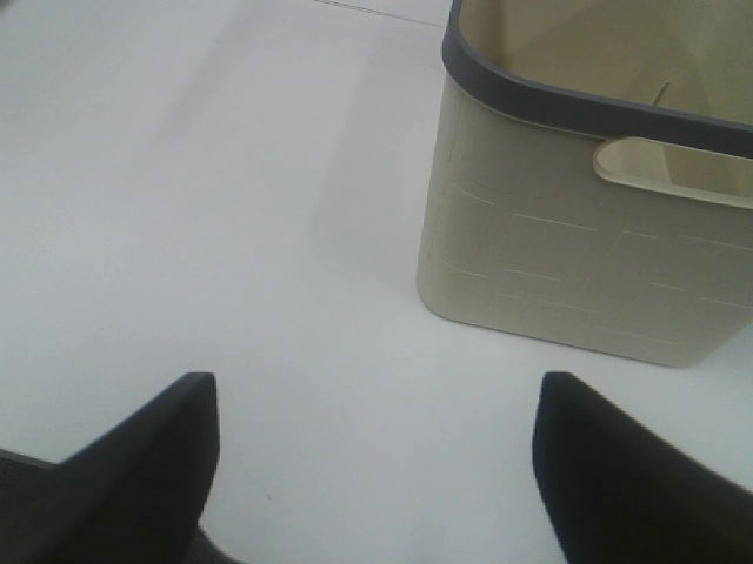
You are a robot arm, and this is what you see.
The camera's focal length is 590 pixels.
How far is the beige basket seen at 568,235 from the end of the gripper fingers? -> 237 millimetres
